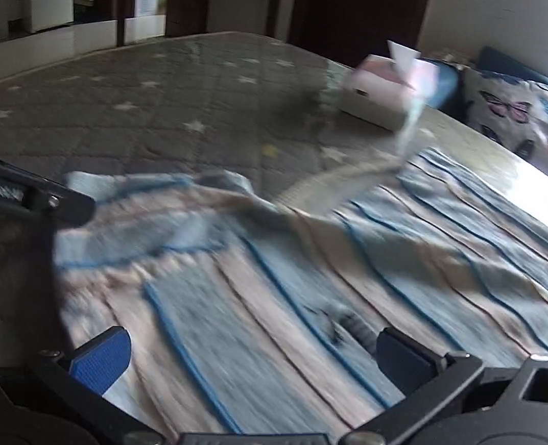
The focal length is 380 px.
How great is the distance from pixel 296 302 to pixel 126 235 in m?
0.107

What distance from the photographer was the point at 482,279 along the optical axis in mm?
249

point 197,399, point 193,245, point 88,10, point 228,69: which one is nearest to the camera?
point 197,399

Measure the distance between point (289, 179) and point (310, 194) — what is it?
0.073ft

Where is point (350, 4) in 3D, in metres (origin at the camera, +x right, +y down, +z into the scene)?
(0.490, -1.359, 2.059)

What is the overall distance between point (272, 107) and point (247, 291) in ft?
0.871

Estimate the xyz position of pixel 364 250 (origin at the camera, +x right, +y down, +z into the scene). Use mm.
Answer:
(60, 18, 244)

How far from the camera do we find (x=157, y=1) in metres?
3.596

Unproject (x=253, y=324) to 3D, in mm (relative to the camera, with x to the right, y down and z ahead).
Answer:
(-10, 53, 191)

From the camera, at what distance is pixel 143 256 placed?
20.4 centimetres

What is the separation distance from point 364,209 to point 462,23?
1.837 metres

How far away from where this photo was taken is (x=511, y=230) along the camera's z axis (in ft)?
1.025

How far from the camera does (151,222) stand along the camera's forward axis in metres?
0.226

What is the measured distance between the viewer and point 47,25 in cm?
294.6

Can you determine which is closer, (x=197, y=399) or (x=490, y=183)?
(x=197, y=399)

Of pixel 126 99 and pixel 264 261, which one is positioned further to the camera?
pixel 126 99

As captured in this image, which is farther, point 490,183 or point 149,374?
point 490,183

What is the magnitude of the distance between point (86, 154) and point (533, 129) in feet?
4.795

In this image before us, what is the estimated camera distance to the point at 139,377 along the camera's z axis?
0.499 feet

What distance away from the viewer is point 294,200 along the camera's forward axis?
285 millimetres

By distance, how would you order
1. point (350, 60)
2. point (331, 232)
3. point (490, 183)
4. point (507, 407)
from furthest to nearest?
point (350, 60)
point (490, 183)
point (331, 232)
point (507, 407)

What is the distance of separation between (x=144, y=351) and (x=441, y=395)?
135 mm

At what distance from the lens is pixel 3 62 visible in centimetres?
253.2
